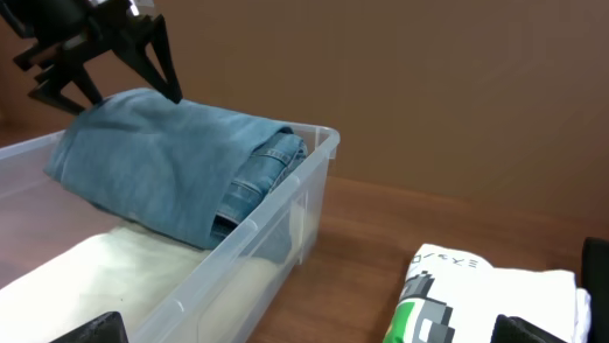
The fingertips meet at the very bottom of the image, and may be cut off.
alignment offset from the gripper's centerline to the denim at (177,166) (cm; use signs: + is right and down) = (-13.1, 5.0)
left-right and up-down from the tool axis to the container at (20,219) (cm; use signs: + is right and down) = (-28.6, 10.0)
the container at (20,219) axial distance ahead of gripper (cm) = 24.1
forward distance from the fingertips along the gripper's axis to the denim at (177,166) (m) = 0.254
